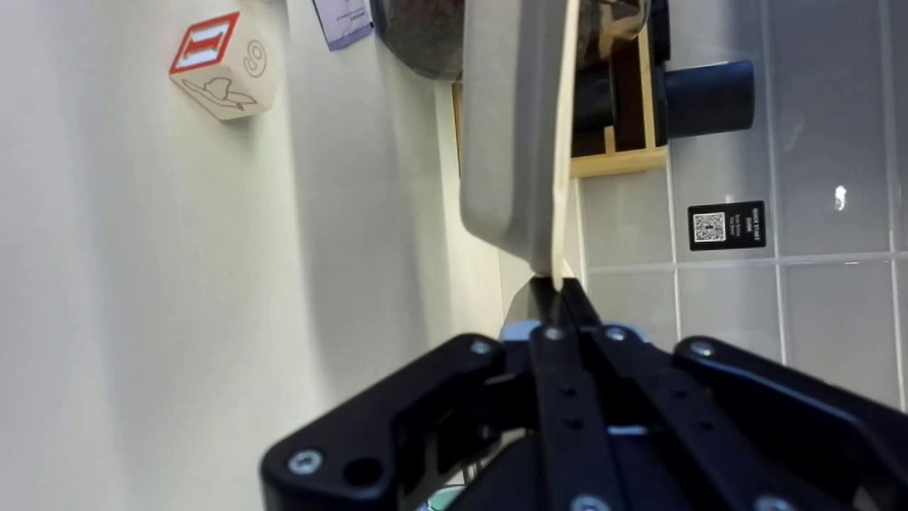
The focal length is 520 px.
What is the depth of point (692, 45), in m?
0.58
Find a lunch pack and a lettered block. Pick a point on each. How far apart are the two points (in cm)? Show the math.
Lunch pack: pixel (507, 143), depth ~ 16.1 cm
Lettered block: pixel (224, 68), depth ~ 20.6 cm
Difference across the image ~ 11.5 cm
Depth difference = 20.6 - 16.1 = 4.5 cm
Straight-line distance = sqrt(difference across the image**2 + depth difference**2) = sqrt(11.5**2 + 4.5**2) = 12.3 cm
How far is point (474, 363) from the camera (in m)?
0.11
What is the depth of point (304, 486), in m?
0.08
